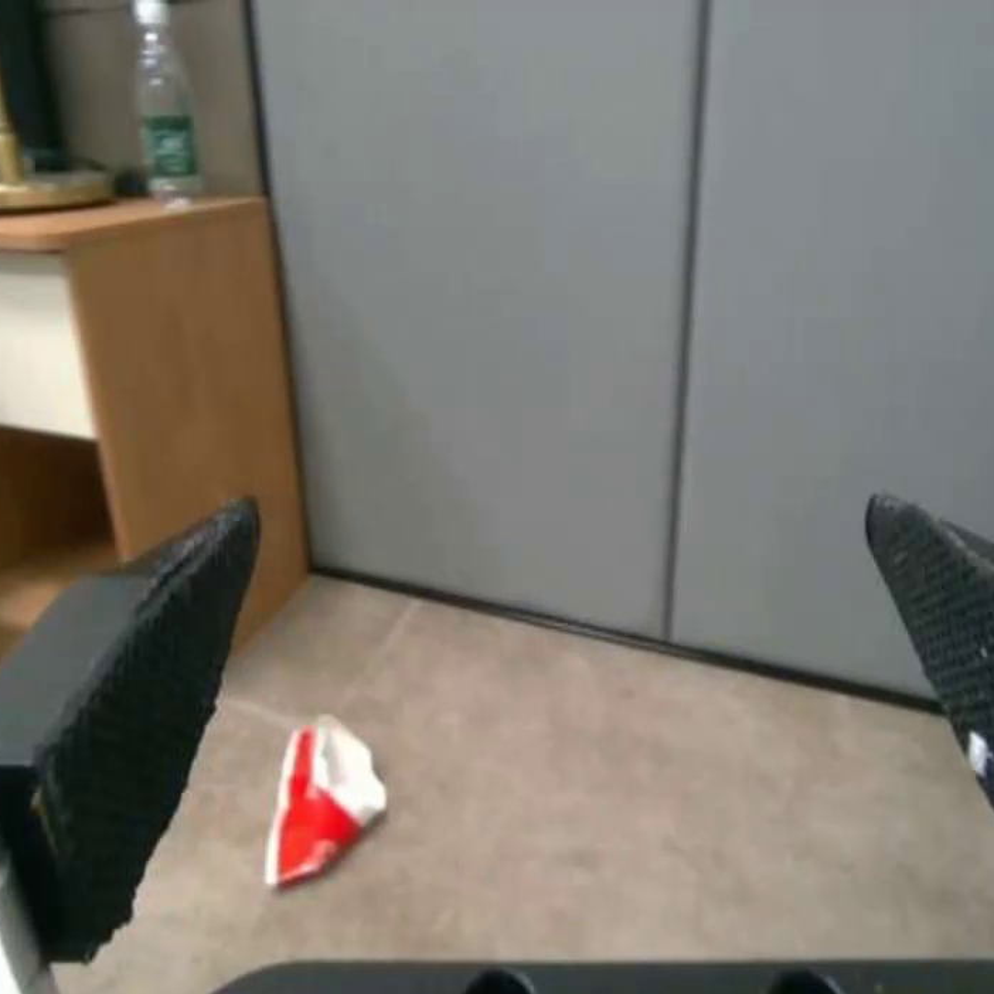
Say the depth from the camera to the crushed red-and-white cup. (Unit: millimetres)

701 millimetres

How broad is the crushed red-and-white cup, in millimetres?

112 millimetres

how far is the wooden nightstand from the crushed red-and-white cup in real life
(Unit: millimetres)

449 millimetres

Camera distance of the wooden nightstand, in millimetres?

721 millimetres

